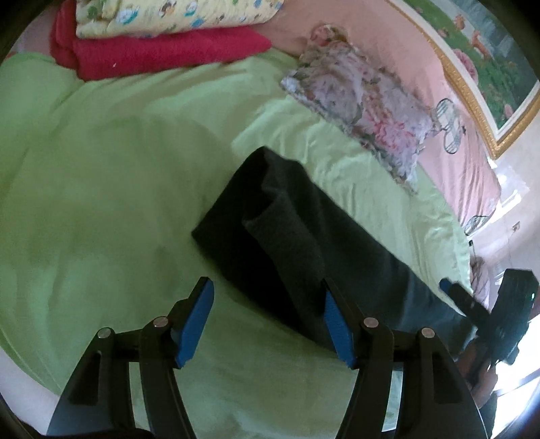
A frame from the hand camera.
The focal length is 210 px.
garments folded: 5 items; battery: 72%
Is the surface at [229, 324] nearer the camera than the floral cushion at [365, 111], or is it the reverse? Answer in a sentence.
Of the floral cushion at [365, 111] and the surface at [229, 324], the one nearer the lens is the surface at [229, 324].
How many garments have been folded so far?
So far, 5 items have been folded.
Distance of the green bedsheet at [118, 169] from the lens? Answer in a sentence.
In camera coordinates, the green bedsheet at [118, 169] has a depth of 13.1 centimetres.
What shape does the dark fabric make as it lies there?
Long and crumpled, with a bunched end
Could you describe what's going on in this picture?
A dark piece of fabric lies bunched up on a bed, with black and blue gripper jaws reaching in from the bottom edge. Patterned and plain pillows or folded cloths sit along the far side of the bed. A gold-framed picture is partly visible in the top right corner.
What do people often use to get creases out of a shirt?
An iron
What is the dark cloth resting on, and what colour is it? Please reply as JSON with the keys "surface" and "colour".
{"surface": "bed", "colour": "light green"}
